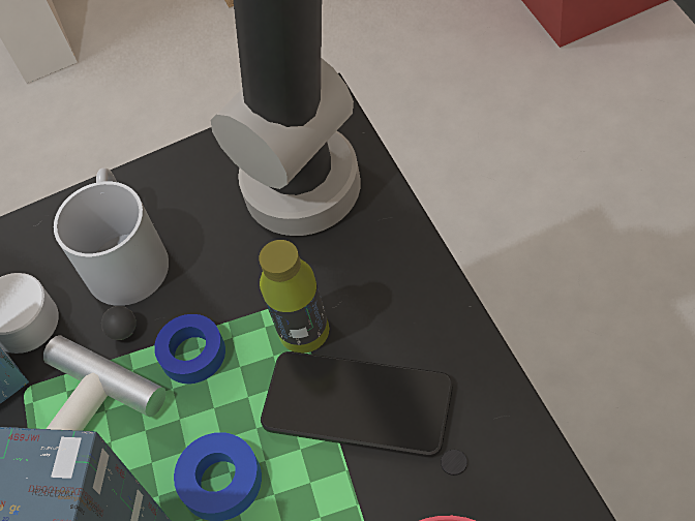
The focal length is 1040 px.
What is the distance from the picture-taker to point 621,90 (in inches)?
75.67

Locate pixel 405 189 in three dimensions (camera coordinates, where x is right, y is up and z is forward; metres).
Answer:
(0.054, 0.065, 0.957)

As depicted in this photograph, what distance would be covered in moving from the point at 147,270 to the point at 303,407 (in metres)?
0.189

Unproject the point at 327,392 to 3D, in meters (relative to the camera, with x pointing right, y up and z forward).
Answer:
(-0.016, -0.107, 0.848)

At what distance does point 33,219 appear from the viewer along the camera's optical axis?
0.995m

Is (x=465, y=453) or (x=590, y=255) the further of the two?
(x=590, y=255)

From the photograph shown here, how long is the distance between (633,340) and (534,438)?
0.892m

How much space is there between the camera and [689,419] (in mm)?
1570

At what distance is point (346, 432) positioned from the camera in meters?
0.827

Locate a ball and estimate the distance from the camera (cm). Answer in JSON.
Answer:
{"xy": [118, 323], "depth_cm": 88.8}

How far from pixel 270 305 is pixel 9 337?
0.240 m

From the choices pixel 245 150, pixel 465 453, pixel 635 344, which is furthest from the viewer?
pixel 635 344

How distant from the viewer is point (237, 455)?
2.681 feet

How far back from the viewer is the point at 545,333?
66.04 inches

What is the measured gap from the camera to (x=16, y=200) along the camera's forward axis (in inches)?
77.53

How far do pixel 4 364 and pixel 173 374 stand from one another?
0.139 meters

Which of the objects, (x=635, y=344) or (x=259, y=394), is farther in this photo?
(x=635, y=344)

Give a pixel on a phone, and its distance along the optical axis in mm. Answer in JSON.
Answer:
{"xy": [358, 403], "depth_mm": 839}

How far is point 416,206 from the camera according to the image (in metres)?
0.946
